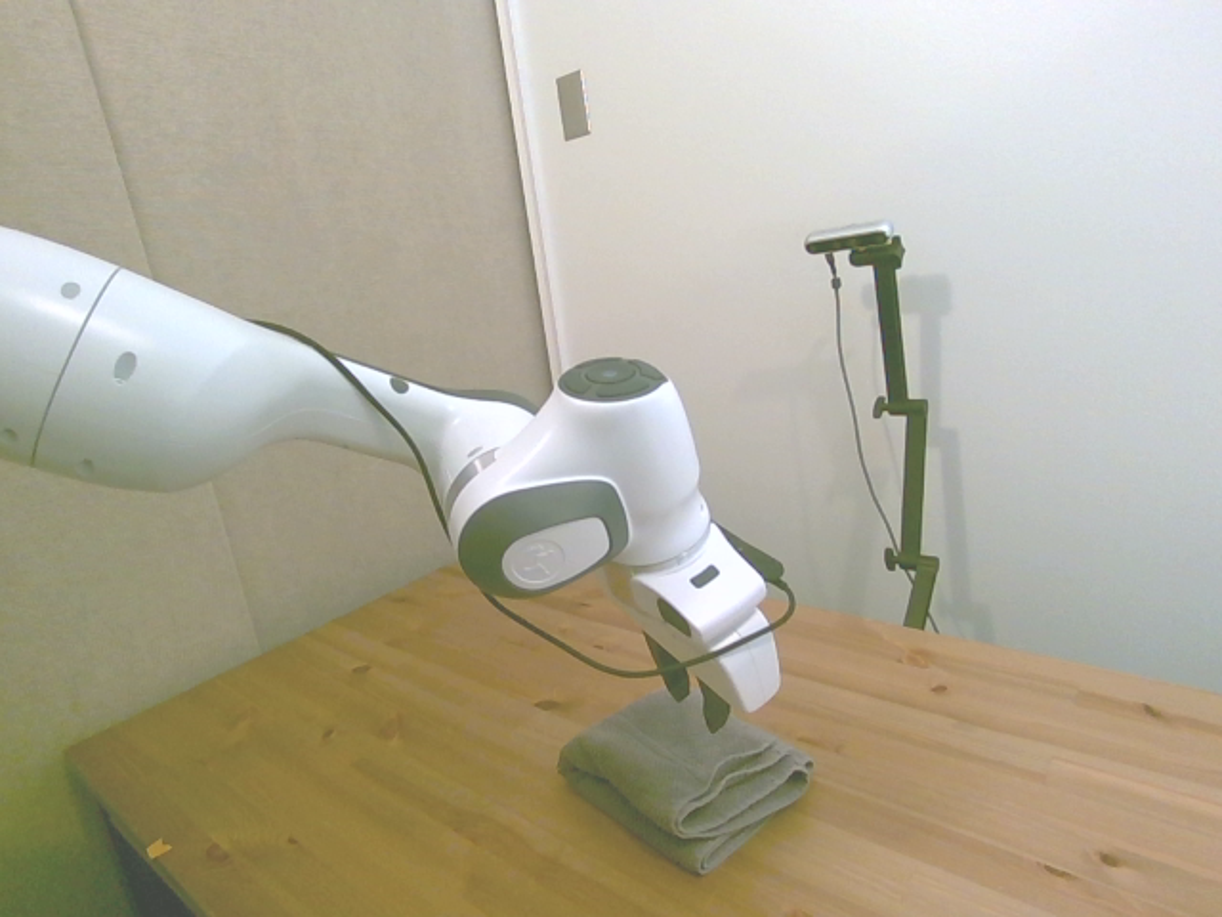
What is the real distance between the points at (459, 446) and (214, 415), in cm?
17.1
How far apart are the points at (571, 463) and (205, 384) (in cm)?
20.3
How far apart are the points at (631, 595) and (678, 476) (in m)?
0.104
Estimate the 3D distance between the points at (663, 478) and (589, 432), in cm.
5.9
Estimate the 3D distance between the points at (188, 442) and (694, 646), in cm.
35.7
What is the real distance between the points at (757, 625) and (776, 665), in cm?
3.6
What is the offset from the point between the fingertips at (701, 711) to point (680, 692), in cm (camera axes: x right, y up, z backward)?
-1.8, 1.6, -0.3
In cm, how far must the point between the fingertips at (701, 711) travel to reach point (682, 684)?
2.9
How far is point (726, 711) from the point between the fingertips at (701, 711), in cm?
3.5
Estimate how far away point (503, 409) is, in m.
0.548
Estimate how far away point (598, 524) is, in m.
0.470
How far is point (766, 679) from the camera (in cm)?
52.7
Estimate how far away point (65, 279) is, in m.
0.348
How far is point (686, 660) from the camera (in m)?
0.582
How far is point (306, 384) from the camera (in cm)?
47.0
